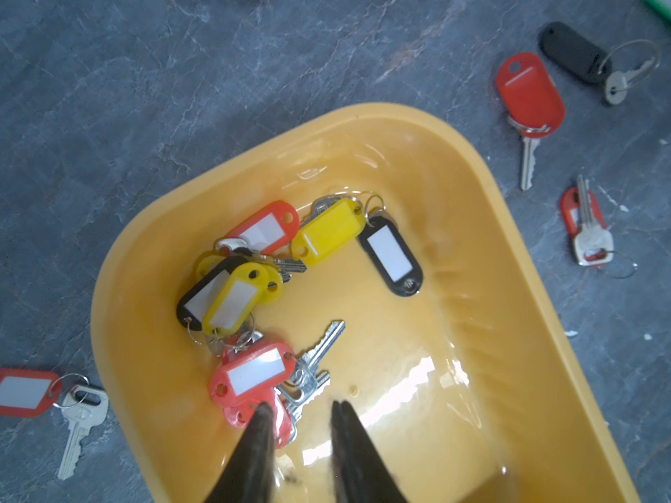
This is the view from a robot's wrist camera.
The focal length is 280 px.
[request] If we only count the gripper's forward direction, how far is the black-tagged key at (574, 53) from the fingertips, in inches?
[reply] 5.9
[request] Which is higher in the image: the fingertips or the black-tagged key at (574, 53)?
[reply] The black-tagged key at (574, 53)
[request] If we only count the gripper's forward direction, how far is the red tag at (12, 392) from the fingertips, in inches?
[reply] 1.8
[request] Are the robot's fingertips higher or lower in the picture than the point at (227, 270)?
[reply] Lower
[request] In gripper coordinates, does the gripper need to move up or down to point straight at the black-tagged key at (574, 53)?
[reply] up
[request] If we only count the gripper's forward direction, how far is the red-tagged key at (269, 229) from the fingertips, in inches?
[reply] 3.3
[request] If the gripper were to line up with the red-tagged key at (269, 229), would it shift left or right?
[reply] left
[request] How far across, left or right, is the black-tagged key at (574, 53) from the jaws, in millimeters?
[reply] right 173
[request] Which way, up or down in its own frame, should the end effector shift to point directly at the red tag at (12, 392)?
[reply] down
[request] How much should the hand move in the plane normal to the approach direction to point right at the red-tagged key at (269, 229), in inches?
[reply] left 0.7 and up 1.1
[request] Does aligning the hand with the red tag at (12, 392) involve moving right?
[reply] Nope
